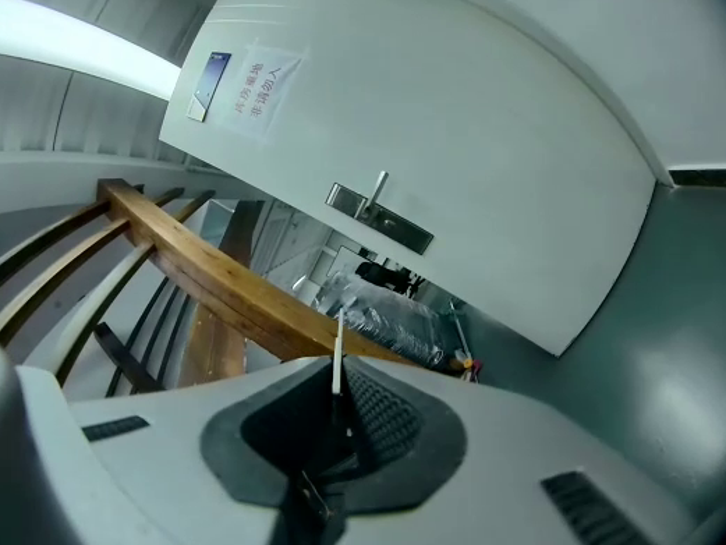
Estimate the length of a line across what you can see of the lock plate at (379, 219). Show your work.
Actual size ≈ 34.3 cm
Edge pixels: (332, 189), (430, 242)
Size in the image = √((430 - 332)² + (242 - 189)²) = 111 px
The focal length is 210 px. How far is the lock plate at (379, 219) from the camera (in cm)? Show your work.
Distance from the camera = focal length × actual size / size in the image = 210 × 34.3 / 111 = 64.9 cm
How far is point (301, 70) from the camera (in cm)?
53.6
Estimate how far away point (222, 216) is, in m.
3.723
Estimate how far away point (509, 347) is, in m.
0.931
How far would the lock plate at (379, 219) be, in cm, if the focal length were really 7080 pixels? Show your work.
Distance from the camera = focal length × actual size / size in the image = 7080 × 34.3 / 111 = 2187.8 cm
